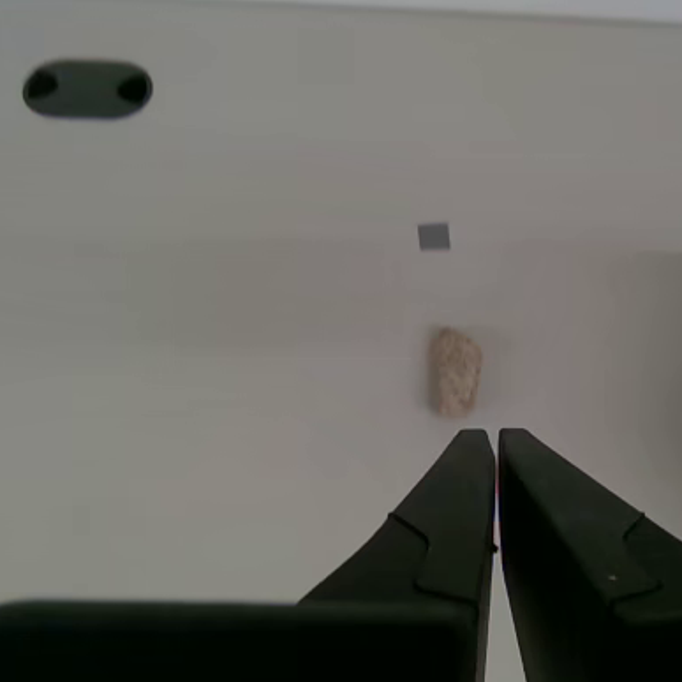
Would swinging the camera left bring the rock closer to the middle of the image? No
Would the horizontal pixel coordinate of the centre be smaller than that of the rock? Yes
